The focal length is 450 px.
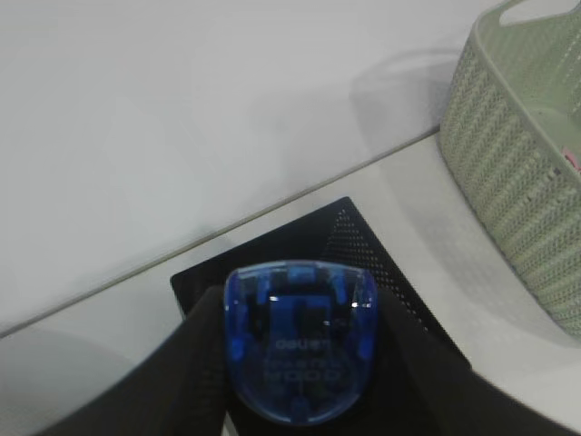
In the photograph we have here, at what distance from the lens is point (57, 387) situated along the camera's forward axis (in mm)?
216

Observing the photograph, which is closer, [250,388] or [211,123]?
[250,388]

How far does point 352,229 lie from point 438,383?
0.087m

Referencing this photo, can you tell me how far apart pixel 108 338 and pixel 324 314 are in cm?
17.1

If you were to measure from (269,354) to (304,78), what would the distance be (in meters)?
0.275

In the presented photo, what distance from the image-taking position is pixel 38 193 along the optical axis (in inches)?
10.55

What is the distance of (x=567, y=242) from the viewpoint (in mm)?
219

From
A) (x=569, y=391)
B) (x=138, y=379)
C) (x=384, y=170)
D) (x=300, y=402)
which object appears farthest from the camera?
(x=384, y=170)

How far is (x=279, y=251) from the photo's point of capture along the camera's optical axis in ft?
0.494

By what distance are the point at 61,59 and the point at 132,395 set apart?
31.8 centimetres

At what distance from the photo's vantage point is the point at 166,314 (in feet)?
0.785

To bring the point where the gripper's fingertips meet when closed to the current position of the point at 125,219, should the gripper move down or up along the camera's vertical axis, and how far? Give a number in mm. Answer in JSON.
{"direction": "up", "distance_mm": 22}

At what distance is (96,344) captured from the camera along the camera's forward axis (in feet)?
0.747

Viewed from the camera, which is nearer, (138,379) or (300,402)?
(138,379)

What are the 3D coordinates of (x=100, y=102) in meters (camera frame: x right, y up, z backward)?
(-0.130, 0.069, -0.308)

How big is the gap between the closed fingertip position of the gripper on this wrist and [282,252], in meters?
0.034

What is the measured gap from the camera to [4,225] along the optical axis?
25.5 cm

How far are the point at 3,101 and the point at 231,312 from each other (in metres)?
0.281

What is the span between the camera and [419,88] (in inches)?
13.81

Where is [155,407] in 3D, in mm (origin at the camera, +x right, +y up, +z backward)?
(-20, -31, -68)

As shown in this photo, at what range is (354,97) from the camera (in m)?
0.338

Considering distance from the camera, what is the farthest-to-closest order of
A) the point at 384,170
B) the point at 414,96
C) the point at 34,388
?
the point at 414,96 → the point at 384,170 → the point at 34,388

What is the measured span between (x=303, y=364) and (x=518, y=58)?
0.295 meters

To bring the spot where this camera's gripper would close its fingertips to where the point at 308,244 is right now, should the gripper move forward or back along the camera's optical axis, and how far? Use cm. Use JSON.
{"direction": "forward", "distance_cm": 3.4}

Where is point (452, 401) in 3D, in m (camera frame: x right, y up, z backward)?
(0.025, -0.031, -0.070)

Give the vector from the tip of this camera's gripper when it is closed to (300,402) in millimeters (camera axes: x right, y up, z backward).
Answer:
(0, -13, 20)

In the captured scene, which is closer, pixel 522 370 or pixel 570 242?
pixel 570 242
